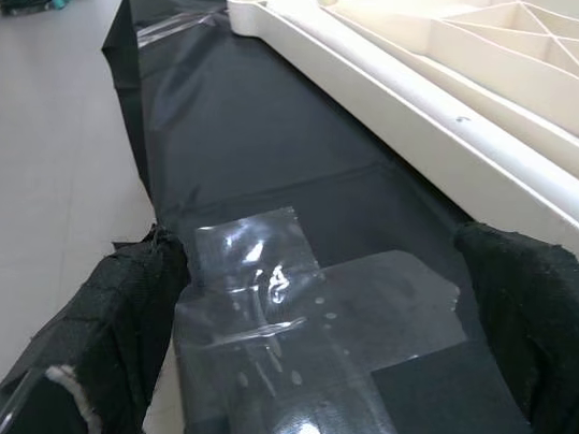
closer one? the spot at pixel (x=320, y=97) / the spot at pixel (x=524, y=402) The spot at pixel (x=524, y=402) is closer.
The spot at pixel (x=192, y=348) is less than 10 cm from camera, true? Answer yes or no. no
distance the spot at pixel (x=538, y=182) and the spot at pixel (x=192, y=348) 18 cm or so.
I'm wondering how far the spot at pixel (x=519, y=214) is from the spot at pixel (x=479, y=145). Estimated: 5 cm.
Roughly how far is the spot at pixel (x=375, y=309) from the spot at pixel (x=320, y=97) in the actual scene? Looks like 21 cm.
